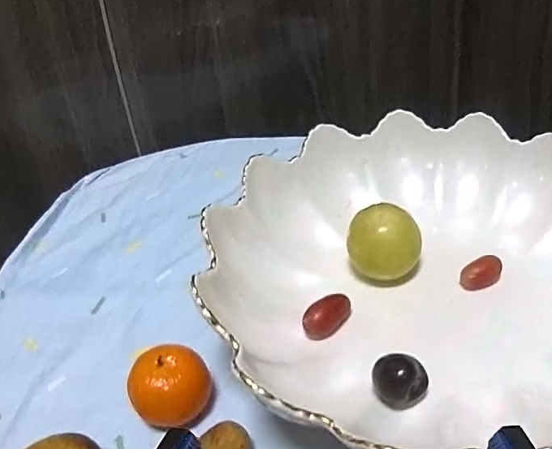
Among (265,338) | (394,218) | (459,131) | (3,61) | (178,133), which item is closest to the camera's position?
(265,338)

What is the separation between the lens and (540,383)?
230mm

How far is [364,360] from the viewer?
0.873ft

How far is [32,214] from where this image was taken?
21.93 inches

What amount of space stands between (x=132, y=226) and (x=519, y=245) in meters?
0.307

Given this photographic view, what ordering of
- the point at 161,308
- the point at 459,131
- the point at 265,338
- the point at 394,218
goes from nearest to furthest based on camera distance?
1. the point at 265,338
2. the point at 394,218
3. the point at 161,308
4. the point at 459,131

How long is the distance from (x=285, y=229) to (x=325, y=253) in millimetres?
32

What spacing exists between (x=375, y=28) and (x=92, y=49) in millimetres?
334

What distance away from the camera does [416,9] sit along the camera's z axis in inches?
23.09

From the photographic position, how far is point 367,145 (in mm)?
369

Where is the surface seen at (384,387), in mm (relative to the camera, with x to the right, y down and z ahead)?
(53, 80, 232)

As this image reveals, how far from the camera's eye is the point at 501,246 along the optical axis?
12.80 inches

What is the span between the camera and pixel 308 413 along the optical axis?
0.187 metres

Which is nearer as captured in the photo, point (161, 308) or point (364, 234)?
point (364, 234)

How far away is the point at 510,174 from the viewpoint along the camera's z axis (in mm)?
339

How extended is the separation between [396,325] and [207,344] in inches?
4.57

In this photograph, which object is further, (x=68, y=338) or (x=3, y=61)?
(x=3, y=61)

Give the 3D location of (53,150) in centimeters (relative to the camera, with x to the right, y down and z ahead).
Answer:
(-25.4, -9.0, 52.9)

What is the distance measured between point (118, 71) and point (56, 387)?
1.162 feet

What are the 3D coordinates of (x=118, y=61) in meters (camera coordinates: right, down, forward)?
(-0.173, -0.180, 0.508)

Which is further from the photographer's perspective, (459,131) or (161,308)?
(459,131)

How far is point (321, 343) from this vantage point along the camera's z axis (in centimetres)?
28.0

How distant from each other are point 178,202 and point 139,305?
12.4 centimetres
